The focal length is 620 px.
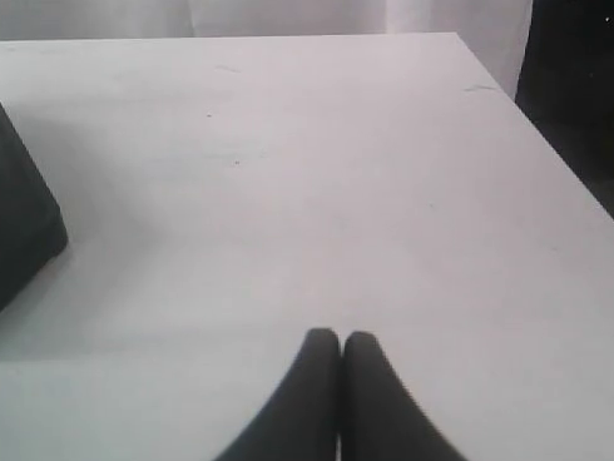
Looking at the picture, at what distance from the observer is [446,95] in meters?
0.552

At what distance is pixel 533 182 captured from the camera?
43.7cm

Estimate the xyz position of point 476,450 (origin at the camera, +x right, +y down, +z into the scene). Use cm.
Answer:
(7.5, 9.7, 27.3)

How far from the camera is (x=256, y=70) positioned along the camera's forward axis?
24.59 inches

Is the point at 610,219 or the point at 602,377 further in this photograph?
the point at 610,219

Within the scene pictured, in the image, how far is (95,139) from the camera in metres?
0.522

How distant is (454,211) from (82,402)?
0.828 feet

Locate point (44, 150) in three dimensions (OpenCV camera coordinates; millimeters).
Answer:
(-210, -64, 511)

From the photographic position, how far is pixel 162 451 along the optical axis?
28.3cm

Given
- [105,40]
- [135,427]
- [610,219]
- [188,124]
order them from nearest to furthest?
[135,427]
[610,219]
[188,124]
[105,40]

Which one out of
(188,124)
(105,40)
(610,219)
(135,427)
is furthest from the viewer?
(105,40)

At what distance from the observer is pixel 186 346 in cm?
33.2

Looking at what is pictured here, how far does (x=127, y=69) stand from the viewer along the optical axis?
25.27 inches

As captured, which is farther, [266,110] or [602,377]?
[266,110]

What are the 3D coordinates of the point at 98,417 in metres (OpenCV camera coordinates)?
(-0.097, 0.087, 0.300)

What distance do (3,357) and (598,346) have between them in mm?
308

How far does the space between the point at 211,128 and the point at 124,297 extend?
0.676ft

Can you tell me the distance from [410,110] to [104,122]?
266mm

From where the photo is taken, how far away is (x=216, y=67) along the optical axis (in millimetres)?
636

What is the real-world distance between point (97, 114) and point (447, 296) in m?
0.368

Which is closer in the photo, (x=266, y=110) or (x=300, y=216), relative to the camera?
(x=300, y=216)

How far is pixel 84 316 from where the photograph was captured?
356 millimetres

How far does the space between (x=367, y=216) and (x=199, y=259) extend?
0.376ft
